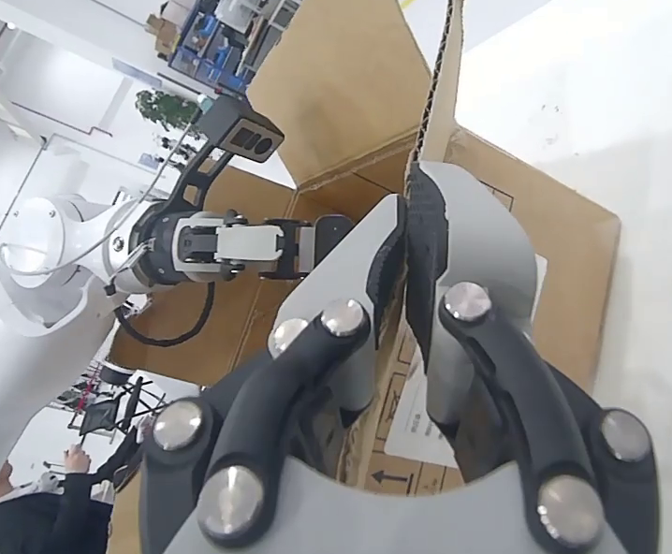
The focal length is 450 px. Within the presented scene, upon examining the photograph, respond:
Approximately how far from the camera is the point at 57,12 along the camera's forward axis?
517.8cm

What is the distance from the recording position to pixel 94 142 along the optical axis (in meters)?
7.095

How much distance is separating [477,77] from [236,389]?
0.547 m

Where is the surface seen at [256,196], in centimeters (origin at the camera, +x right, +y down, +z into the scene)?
(-8.2, -8.0, 46.4)

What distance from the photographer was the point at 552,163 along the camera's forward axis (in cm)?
37.0

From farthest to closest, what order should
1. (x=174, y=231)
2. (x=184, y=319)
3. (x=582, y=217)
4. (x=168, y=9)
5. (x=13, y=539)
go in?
(x=168, y=9) > (x=13, y=539) > (x=184, y=319) > (x=174, y=231) > (x=582, y=217)

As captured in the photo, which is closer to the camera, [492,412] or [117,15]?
[492,412]

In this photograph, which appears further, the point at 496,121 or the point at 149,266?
the point at 496,121

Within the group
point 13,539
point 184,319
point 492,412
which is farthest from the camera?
point 13,539

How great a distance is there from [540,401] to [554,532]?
0.019 meters

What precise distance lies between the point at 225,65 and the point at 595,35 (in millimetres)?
6047

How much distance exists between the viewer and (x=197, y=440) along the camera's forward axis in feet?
0.252

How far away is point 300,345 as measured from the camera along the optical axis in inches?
3.35

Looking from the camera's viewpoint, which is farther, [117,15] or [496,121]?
[117,15]

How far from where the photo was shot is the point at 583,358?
280mm

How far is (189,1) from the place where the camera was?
5.217m

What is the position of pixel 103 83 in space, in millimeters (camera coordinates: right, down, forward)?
(-3479, -2847, 6805)

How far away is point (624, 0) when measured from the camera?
1.066 feet

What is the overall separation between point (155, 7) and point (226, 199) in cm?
628.7

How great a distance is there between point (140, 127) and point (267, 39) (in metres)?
2.724

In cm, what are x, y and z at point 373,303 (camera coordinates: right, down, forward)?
(0.7, 0.5, 9.4)

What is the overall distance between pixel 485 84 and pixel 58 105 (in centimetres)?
801.8

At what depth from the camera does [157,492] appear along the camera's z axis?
0.238 feet
